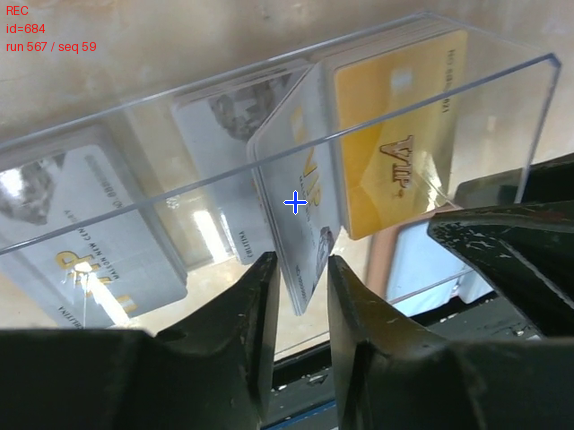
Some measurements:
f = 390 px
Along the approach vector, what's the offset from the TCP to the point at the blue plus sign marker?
1.0 cm
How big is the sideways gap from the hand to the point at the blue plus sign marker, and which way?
left 0.2 cm
